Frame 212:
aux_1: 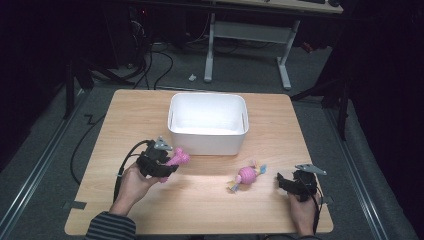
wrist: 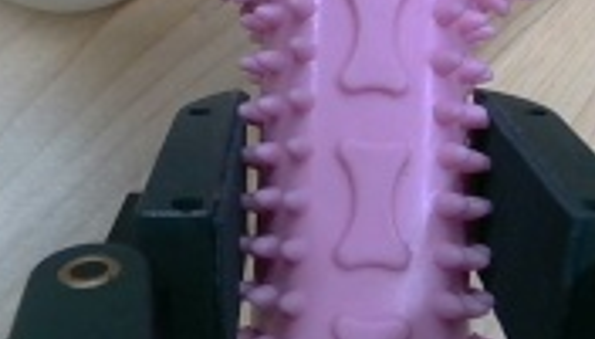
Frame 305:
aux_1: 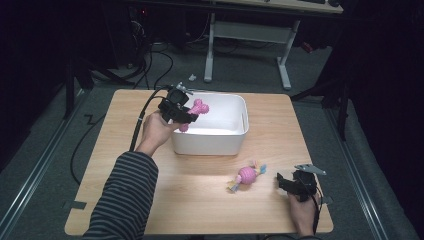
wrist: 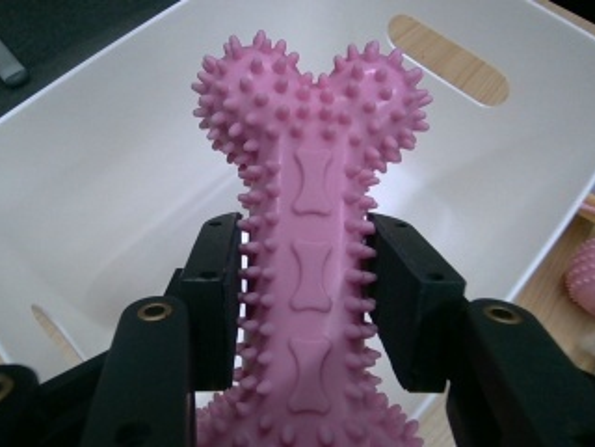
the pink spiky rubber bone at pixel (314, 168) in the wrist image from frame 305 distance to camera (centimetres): 8.0
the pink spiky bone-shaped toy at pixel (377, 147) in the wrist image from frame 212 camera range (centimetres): 7.6
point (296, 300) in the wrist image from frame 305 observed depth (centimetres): 7.4
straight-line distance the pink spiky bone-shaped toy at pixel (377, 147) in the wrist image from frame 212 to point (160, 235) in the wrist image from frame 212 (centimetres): 2.4
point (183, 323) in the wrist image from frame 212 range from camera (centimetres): 7.5
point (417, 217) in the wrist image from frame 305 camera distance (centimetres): 30.7
